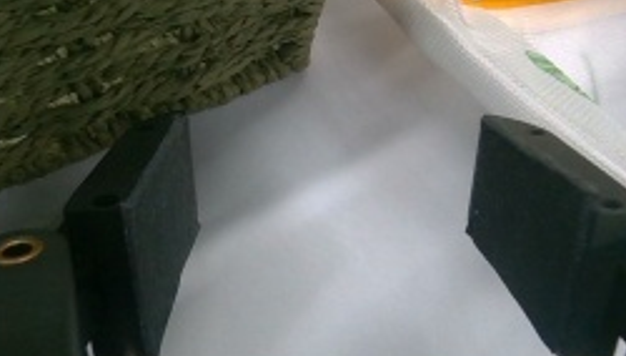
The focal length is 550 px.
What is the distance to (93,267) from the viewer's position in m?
0.07

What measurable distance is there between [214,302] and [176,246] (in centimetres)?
3.8

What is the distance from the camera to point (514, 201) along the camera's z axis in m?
0.09

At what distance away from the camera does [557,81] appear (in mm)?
125

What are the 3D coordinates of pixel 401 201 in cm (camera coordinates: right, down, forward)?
(2.3, 0.6, 14.2)

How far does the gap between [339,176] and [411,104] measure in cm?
3.4

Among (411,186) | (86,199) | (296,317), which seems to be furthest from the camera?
(411,186)

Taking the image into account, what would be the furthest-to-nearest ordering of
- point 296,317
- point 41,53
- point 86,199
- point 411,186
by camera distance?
point 411,186 > point 296,317 > point 41,53 > point 86,199

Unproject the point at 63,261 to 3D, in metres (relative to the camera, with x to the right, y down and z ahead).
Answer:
(-0.030, 0.010, 0.065)

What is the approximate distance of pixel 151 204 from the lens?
7.6cm

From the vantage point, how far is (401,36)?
0.553 ft

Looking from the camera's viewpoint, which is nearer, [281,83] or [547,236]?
[547,236]

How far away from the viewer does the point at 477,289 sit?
0.14 metres

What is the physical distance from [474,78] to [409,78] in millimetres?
41

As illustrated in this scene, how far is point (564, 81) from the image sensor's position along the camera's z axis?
127 millimetres

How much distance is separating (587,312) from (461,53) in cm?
6.3

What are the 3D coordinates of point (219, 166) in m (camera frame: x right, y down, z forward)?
(-0.024, -0.003, 0.137)

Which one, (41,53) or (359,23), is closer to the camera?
(41,53)

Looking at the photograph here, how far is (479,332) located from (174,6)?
100mm

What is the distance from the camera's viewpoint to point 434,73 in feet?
0.54

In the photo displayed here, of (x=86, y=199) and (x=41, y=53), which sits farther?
(x=41, y=53)

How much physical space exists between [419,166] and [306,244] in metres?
0.04

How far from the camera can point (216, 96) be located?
5.47 inches
